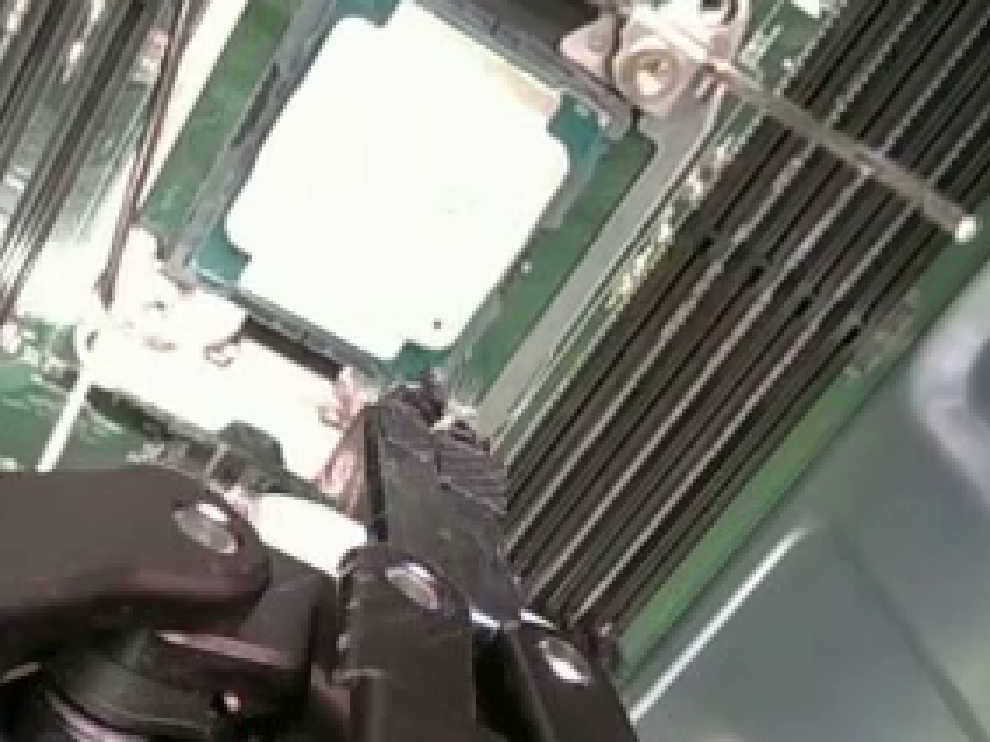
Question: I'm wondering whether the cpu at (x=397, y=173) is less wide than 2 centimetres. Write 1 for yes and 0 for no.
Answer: 0

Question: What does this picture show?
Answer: A close-up of a green circuit board with a shiny square processor and rows of dark slots, with a black robotic gripper reaching in from the bottom.

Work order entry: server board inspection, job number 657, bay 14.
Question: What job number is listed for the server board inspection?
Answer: 657

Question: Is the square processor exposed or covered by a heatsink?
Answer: Exposed

